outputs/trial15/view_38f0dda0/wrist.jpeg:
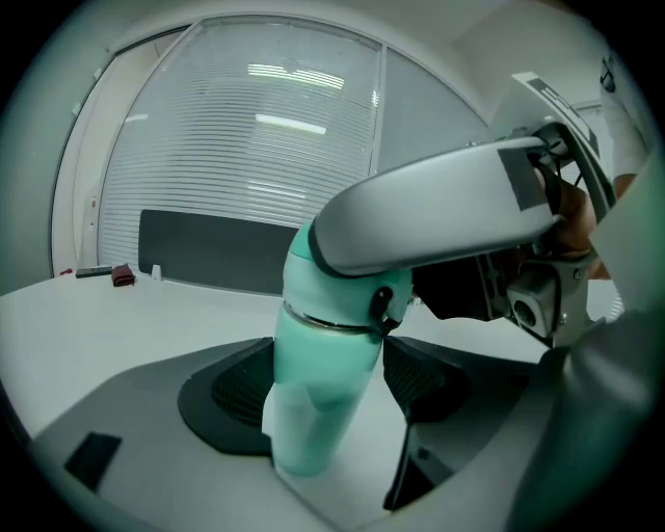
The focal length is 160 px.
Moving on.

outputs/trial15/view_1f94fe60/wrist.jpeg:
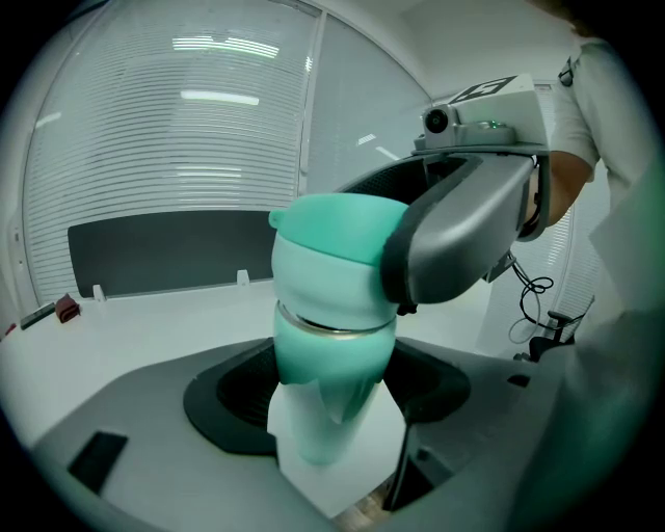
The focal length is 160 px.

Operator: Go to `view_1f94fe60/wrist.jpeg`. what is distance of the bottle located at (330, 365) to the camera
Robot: about 5.4 cm
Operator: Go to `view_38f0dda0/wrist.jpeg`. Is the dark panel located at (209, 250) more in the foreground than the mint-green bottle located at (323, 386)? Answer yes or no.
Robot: no
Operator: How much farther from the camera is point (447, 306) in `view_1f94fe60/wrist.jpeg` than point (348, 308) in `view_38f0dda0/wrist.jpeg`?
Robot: 36.4 cm
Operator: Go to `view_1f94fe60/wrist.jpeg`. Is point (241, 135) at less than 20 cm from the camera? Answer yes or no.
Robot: no
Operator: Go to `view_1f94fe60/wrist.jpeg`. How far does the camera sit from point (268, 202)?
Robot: about 52.0 cm
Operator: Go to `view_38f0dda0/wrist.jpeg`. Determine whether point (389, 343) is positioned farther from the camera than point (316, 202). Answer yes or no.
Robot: no
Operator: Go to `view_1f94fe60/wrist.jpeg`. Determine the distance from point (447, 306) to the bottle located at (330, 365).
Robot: about 55.2 cm
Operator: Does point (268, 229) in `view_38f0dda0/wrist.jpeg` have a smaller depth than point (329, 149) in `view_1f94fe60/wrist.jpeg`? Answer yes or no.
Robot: yes
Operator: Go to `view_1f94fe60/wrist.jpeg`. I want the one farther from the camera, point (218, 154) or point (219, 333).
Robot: point (218, 154)
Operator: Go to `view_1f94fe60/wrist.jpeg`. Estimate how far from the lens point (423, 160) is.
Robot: about 9.5 cm
